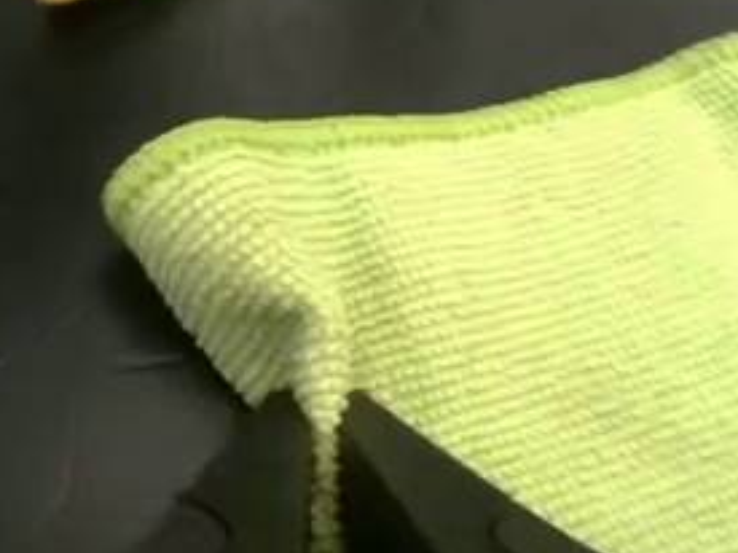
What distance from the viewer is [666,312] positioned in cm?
13.9

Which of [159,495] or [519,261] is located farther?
[519,261]

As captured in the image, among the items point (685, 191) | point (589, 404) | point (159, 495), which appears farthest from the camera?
point (685, 191)

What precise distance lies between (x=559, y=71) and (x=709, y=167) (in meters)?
0.029

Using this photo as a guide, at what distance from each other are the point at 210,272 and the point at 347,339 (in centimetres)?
2.0

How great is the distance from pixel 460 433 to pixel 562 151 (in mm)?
52

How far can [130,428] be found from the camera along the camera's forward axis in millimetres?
103

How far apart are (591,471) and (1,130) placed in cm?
9.4

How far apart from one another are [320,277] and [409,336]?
0.048 ft

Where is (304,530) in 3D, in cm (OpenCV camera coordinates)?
(-0.6, 2.1, 7.3)

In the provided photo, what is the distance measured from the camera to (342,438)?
0.093 metres

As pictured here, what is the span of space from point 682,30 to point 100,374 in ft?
0.401

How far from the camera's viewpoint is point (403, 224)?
0.126 meters

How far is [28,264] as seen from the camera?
4.26 inches

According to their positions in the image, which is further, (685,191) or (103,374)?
(685,191)

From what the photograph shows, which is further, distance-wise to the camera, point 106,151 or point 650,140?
point 650,140

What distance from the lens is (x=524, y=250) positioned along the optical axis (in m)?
0.135

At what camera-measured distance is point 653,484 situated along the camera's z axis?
12.6 cm

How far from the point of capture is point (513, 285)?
0.131 m

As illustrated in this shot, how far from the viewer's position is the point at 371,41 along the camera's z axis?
143 millimetres

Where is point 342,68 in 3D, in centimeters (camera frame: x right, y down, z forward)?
(-0.5, -3.3, 13.9)

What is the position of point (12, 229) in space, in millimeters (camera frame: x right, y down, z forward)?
(-47, -6, 110)

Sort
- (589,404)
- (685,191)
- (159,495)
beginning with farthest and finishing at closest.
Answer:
1. (685,191)
2. (589,404)
3. (159,495)
